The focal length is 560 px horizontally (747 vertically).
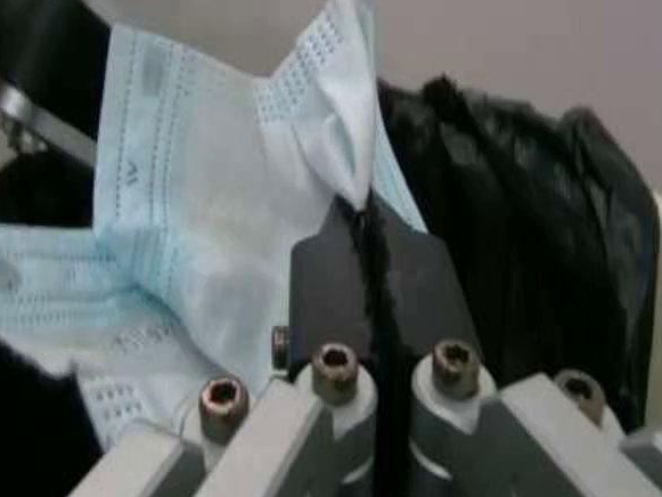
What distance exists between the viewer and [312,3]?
0.533 meters

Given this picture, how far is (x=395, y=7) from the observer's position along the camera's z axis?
55.1 centimetres

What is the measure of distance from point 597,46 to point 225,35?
0.403m

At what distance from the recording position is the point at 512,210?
190mm

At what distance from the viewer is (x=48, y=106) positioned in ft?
0.514

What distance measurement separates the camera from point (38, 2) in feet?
0.496

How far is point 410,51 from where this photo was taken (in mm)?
577

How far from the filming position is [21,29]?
0.152 metres

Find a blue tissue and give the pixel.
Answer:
[205, 227]

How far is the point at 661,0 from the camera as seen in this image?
0.600 meters

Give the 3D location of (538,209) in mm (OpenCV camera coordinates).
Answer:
(67, -10, 181)

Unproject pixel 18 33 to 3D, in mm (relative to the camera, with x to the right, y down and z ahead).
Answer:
(-89, -46, 152)
